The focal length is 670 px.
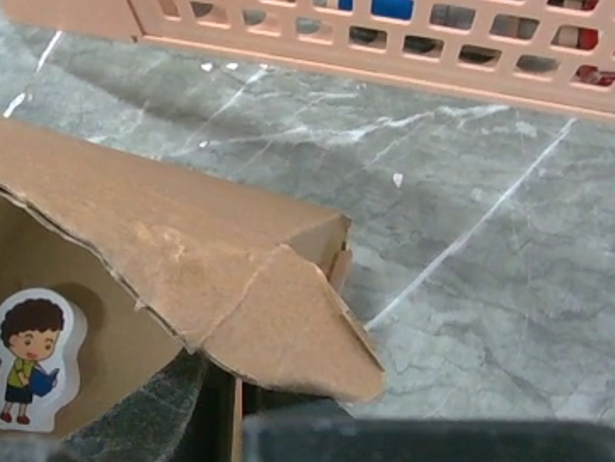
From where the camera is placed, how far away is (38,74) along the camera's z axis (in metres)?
0.285

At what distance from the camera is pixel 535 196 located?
260 mm

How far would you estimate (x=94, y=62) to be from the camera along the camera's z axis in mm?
285

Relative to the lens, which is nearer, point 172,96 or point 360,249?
point 360,249

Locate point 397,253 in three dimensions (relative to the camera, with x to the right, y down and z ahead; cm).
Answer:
(3.4, 0.8, 25.6)

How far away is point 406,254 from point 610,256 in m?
0.075

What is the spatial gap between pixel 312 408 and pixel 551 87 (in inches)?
8.05

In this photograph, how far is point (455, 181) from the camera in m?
0.263

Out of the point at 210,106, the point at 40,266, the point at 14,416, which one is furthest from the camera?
the point at 210,106

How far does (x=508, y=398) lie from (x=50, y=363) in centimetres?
16.2

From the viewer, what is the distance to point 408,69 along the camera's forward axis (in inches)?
10.42

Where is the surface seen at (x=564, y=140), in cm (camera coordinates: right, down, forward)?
(10.0, -3.5, 26.6)

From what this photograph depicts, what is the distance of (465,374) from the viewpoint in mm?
241

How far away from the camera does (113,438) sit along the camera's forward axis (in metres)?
0.081

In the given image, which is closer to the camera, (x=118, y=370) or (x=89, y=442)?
(x=89, y=442)

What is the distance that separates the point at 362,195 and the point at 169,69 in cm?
9.9

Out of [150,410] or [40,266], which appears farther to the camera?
[40,266]

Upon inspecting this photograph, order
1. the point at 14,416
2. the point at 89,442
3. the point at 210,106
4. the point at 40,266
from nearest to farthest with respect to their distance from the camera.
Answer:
the point at 89,442
the point at 14,416
the point at 40,266
the point at 210,106

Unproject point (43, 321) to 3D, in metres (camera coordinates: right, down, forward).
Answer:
(-0.095, 0.033, 0.235)

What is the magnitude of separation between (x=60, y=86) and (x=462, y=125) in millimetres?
169

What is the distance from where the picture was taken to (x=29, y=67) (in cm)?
28.6

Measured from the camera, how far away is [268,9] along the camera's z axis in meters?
0.246

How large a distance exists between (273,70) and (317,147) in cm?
4.0
